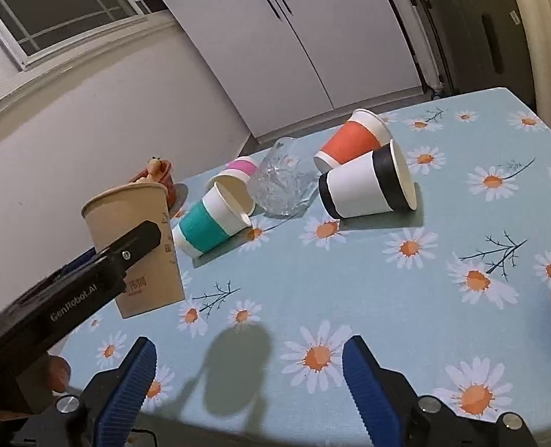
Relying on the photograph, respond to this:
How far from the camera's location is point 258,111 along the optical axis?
170.3 cm

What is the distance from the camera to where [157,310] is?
1.278 feet

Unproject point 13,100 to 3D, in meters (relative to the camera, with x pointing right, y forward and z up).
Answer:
(-0.715, 0.613, 0.382)

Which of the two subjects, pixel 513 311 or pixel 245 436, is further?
pixel 245 436

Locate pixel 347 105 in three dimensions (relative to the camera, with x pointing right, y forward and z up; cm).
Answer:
(39.0, 158.2, 63.6)

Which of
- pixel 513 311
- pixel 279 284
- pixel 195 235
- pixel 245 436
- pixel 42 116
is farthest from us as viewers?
pixel 42 116

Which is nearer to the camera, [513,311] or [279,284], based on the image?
[513,311]

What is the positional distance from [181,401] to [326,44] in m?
1.58

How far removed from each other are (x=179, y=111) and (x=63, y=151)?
2.138ft

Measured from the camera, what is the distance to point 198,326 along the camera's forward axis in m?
0.33

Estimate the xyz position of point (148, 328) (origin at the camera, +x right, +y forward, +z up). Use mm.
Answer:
(-163, 369, -133)

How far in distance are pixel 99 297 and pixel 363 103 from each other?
167.1cm

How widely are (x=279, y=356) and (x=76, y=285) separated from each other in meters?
0.19

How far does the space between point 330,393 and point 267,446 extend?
0.255 feet

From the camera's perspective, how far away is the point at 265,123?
1.75m

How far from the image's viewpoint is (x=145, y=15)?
121.8cm

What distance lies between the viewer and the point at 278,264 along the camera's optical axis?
351mm

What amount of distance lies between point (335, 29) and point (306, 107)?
475 millimetres

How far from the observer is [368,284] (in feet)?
0.90

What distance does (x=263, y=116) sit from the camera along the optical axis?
1722 millimetres

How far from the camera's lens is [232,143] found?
1.67 meters

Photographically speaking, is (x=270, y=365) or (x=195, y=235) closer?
(x=270, y=365)

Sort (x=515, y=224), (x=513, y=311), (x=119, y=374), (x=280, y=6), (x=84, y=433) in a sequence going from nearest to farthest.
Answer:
(x=84, y=433) → (x=119, y=374) → (x=513, y=311) → (x=515, y=224) → (x=280, y=6)
